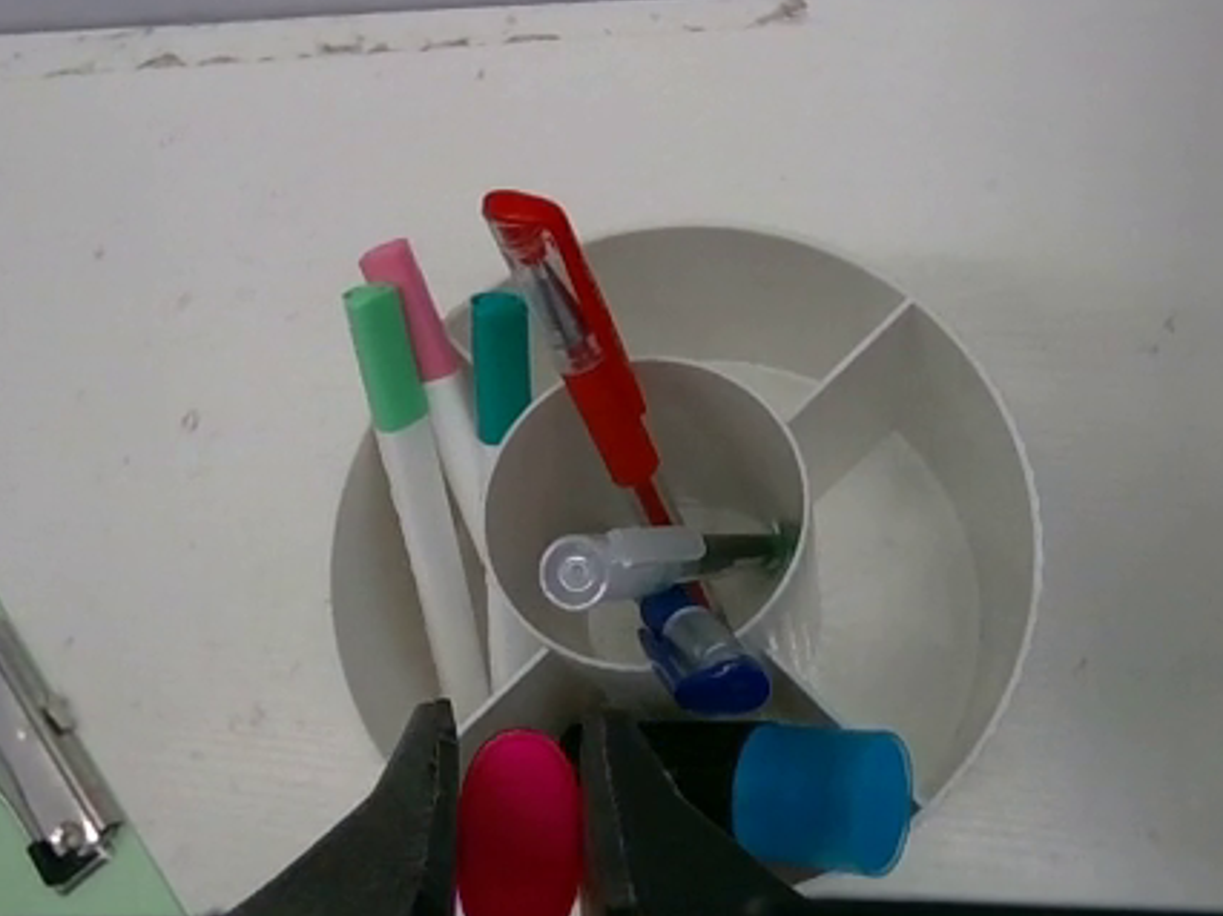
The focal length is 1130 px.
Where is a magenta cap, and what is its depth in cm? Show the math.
Location: (389, 262)
Endpoints: (379, 245), (445, 376)
Span in the image = √((445 − 379)² + (376 − 245)²) = 147 px
Physical span ≈ 3.1 cm
Distance from the camera = focal length × physical span ÷ span in the image = 1130 × 3.1 ÷ 147 = 23.8 cm
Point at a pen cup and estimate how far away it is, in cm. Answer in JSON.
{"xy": [561, 498], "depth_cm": 23.7}
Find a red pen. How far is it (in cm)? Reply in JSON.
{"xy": [529, 225], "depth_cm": 18.7}
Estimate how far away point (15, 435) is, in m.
0.397
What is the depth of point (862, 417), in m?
0.285
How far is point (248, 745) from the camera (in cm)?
34.5
